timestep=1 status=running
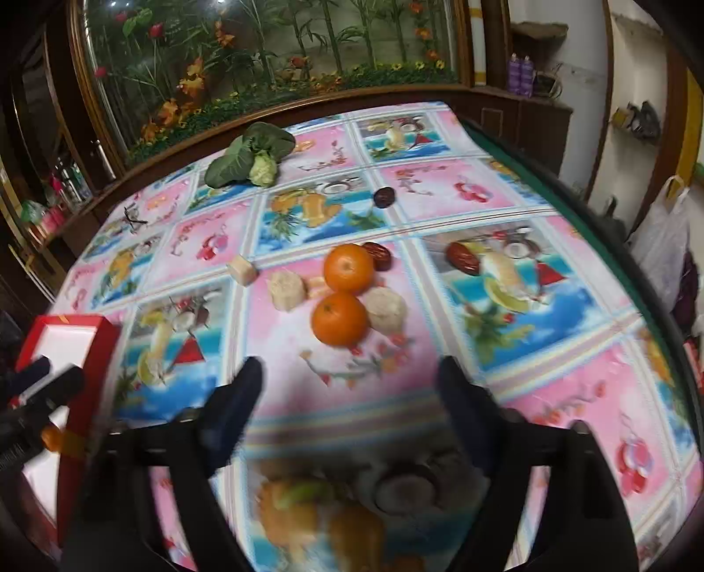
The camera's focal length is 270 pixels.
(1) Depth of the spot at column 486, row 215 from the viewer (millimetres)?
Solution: 223 millimeters
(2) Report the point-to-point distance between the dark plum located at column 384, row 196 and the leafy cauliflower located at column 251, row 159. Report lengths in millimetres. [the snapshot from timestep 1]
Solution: 186 millimeters
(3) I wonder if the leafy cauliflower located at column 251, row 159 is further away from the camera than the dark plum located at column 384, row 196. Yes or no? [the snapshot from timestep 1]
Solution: yes
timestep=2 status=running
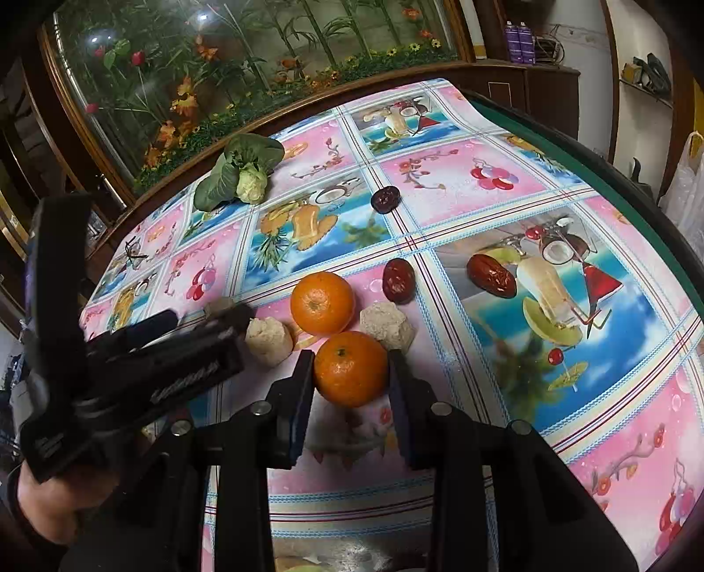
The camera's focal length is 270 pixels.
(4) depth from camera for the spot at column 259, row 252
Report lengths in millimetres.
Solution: 223 millimeters
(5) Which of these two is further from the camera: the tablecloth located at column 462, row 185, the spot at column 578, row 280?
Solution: the tablecloth located at column 462, row 185
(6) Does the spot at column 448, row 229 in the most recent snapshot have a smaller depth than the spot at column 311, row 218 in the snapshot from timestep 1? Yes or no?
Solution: yes
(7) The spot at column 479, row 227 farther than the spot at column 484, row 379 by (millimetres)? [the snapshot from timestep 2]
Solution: 56 millimeters
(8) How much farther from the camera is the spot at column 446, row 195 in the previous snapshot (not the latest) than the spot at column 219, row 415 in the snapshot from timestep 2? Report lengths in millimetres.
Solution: 117 millimeters
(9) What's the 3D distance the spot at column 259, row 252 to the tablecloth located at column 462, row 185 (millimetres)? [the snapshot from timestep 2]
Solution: 180 millimeters
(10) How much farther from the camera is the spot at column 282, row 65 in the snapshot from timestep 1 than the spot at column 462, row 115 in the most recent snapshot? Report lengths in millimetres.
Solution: 536 millimeters
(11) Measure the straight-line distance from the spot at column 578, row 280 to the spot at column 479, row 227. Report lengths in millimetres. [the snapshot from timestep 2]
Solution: 75 millimeters
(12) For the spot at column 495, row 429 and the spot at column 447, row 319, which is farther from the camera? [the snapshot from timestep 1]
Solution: the spot at column 447, row 319
